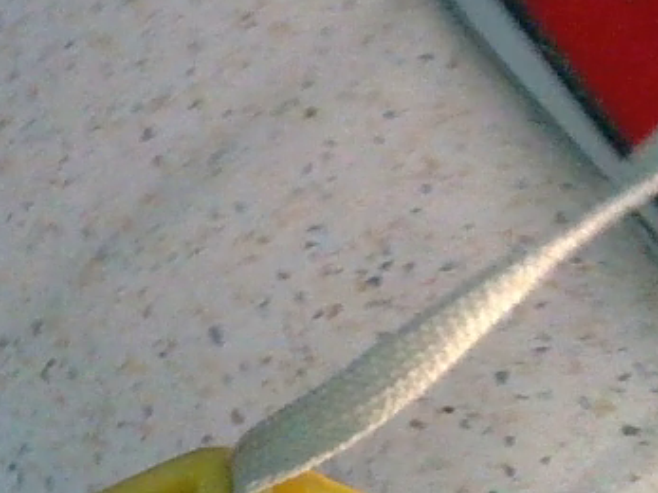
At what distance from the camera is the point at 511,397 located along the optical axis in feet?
0.527

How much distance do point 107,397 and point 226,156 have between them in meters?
0.063

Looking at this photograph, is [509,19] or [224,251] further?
[224,251]

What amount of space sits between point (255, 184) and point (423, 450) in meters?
0.068

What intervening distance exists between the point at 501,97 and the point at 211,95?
0.064 metres

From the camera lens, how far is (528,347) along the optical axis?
161 millimetres

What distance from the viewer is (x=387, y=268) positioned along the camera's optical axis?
16.4cm

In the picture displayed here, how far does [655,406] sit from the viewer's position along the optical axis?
0.158 metres

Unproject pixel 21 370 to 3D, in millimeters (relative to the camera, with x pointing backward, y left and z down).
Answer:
(-170, 74, 30)

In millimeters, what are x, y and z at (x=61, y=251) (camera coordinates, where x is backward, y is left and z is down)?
(-170, 64, 1)

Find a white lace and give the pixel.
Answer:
(471,323)

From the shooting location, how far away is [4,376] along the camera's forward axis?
6.71 inches

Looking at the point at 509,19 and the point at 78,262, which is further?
the point at 78,262

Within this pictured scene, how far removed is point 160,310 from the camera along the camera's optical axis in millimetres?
168

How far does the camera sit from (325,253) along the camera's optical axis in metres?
0.165

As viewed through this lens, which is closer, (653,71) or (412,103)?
(653,71)

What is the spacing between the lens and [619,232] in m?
0.160

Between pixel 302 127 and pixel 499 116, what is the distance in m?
0.042
